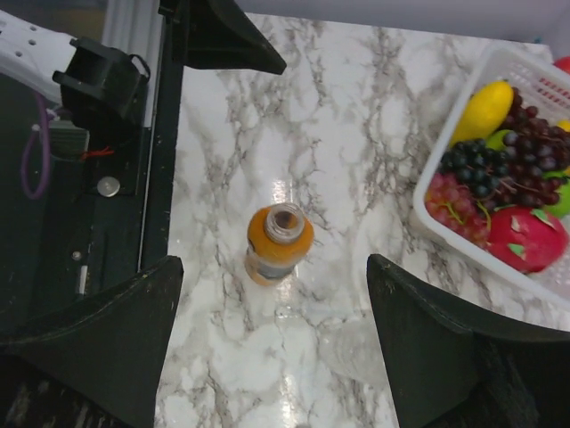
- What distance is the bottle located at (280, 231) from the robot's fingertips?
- About 14.5 centimeters straight-line.
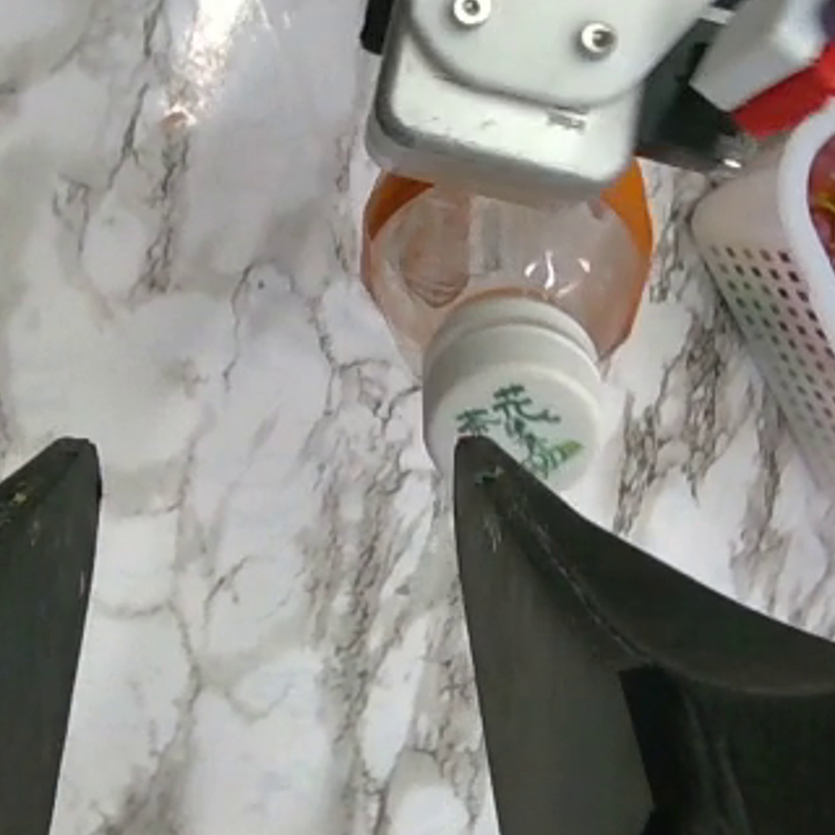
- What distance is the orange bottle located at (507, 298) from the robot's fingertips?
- About 6.6 centimeters straight-line.
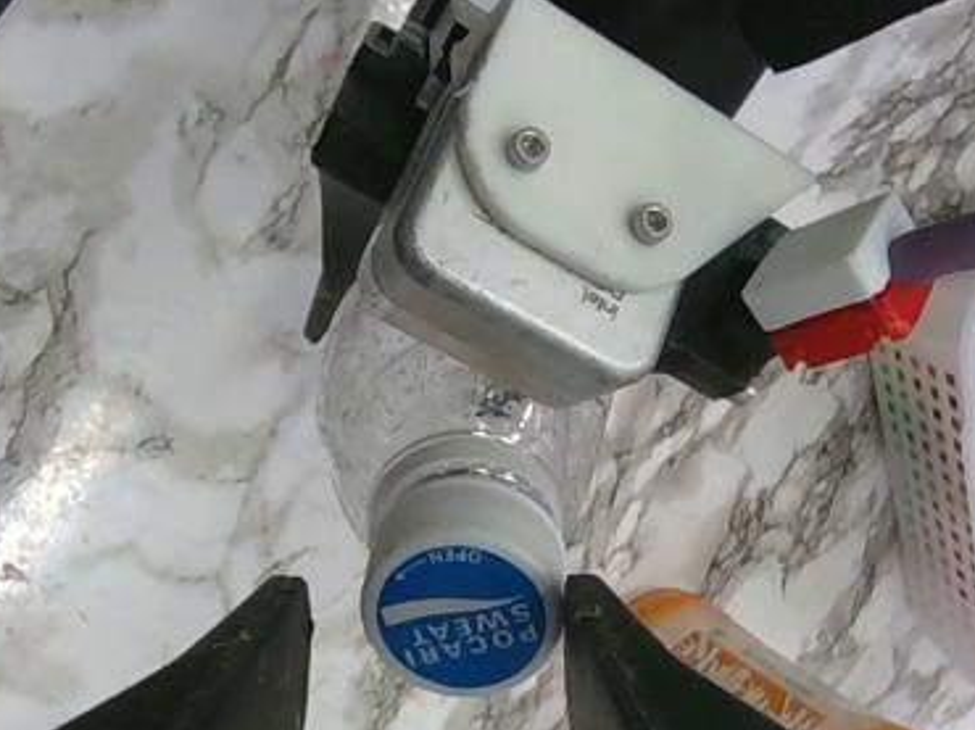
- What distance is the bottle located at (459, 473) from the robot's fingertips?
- About 2.0 centimeters straight-line.
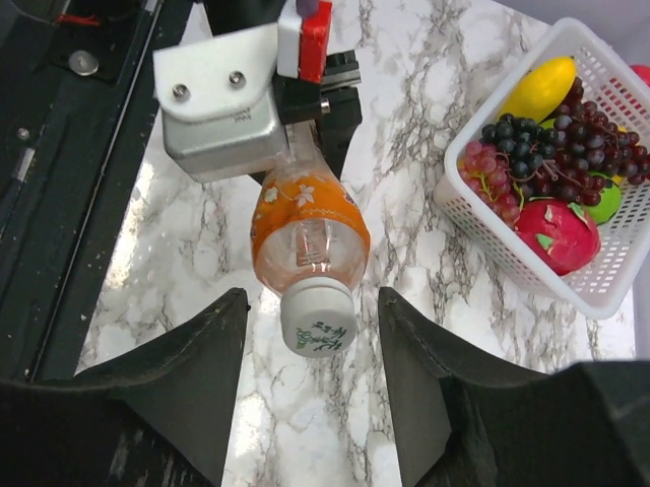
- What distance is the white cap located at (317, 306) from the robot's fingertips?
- About 0.6 centimeters straight-line.
